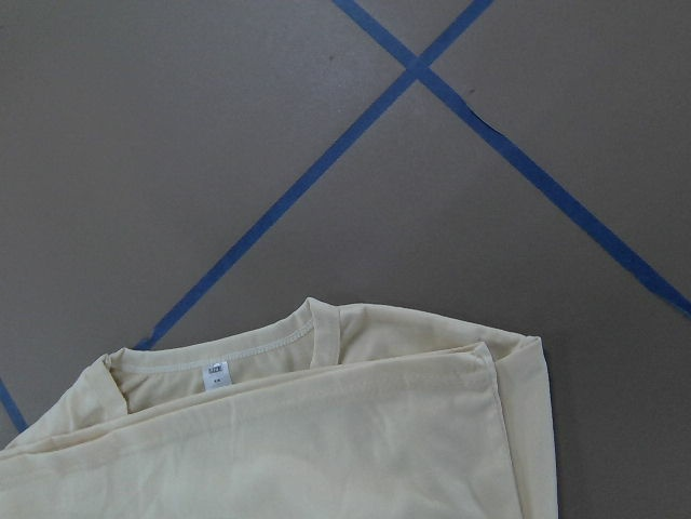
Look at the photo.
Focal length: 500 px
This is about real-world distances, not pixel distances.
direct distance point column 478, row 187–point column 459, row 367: 108 mm
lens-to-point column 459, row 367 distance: 291 mm
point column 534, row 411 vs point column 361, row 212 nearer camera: point column 534, row 411
